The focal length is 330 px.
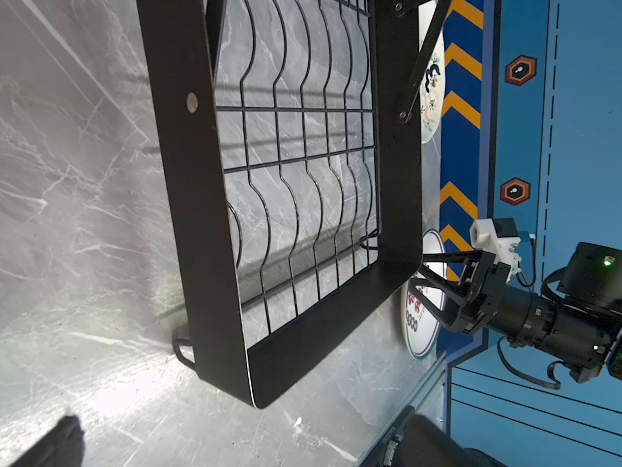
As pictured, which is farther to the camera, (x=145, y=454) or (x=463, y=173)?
(x=463, y=173)

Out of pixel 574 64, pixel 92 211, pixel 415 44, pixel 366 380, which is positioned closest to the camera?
pixel 92 211

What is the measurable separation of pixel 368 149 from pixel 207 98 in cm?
31.3

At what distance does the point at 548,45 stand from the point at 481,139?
0.157 m

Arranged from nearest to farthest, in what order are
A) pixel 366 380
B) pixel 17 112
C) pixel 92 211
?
pixel 17 112 < pixel 92 211 < pixel 366 380

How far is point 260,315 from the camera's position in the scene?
28.2cm

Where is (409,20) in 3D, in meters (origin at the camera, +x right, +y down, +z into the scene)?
(0.096, -0.204, 0.376)

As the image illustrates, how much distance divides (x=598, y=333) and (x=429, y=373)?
321 mm

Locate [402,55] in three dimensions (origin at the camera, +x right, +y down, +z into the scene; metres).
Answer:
(0.090, -0.174, 0.381)

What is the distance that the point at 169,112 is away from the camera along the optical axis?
0.526ft

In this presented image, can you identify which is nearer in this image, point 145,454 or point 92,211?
point 92,211

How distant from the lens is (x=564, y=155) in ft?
2.154

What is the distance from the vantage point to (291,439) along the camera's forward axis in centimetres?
33.0

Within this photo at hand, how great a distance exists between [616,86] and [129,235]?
0.740m

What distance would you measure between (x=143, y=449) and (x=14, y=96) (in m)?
0.204

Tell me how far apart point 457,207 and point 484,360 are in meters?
0.299

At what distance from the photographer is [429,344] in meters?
0.664

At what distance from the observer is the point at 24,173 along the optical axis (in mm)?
138

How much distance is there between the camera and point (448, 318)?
0.508m

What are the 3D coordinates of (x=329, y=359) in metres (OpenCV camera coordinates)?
(0.017, 0.135, 0.384)

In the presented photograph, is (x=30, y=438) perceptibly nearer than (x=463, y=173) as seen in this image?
Yes

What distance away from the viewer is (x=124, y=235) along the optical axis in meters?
0.180

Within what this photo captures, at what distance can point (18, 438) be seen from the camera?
13.7 centimetres
